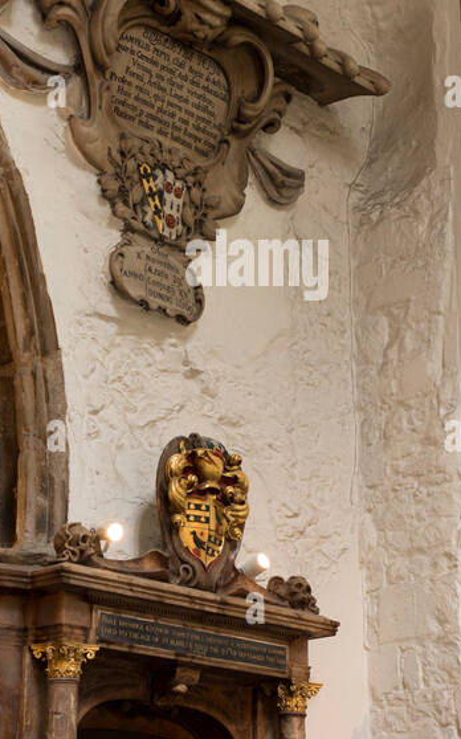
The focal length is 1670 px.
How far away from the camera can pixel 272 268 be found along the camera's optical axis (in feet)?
26.9

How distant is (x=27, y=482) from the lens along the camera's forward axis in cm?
653

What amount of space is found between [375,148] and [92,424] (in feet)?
8.71

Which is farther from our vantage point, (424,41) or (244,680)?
(424,41)

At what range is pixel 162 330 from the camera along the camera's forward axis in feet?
24.3

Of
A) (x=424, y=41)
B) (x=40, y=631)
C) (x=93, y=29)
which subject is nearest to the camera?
(x=40, y=631)

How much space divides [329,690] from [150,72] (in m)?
2.98

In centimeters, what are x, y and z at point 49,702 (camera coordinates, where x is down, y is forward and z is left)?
(121, 615, 66)

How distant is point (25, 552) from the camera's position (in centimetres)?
630

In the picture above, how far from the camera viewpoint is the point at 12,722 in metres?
6.09

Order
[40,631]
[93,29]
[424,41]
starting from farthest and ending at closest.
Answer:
1. [424,41]
2. [93,29]
3. [40,631]

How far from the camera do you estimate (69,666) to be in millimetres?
6157

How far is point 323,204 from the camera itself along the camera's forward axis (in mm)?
8607

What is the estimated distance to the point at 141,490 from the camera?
23.2 ft

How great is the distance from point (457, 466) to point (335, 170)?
1798mm

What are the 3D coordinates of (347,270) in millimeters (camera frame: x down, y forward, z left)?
(-512, 8645, -608)

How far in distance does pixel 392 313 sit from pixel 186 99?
5.07ft

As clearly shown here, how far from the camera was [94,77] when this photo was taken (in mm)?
7269

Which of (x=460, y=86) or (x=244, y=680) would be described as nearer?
(x=244, y=680)

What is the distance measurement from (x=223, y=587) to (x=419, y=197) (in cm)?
252

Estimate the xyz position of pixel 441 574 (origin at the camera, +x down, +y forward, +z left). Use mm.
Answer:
(951, 7789, -983)

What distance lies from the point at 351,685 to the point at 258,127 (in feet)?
8.85

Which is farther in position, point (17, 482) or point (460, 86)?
point (460, 86)
